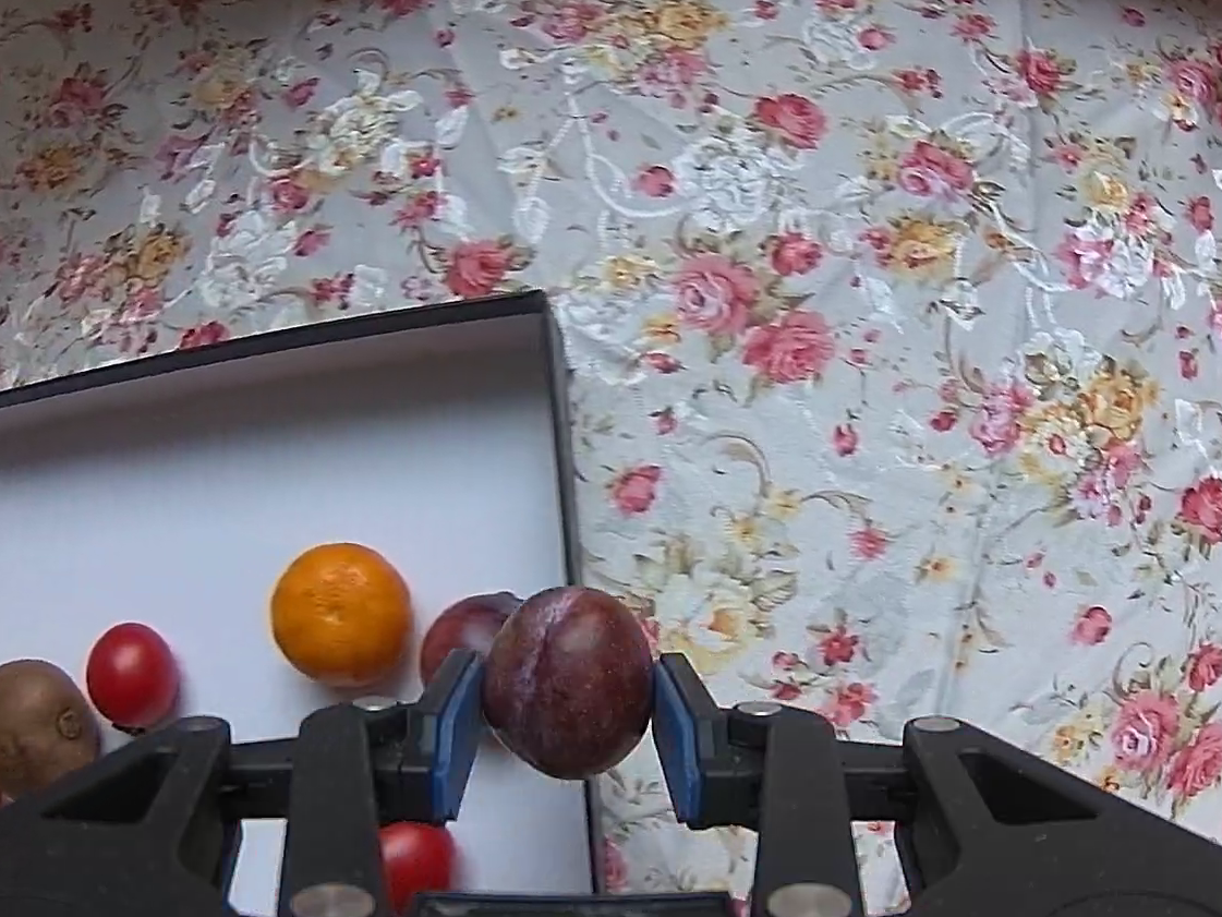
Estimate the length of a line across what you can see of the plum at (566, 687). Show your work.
Physical span ~ 3.1 cm
Edges: (566, 587), (566, 779)
Span in pixels = 779 - 587 = 192 px
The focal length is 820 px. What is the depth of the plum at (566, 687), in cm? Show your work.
Depth = focal length * physical span / span in pixels = 820 * 3.1 / 192 = 13.2 cm
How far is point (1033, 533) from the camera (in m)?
0.22
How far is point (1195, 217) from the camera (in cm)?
22.9
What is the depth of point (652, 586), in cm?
23.8
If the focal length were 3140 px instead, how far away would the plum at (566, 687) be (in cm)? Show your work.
Depth = focal length * physical span / span in pixels = 3140 * 3.1 / 192 = 50.7 cm
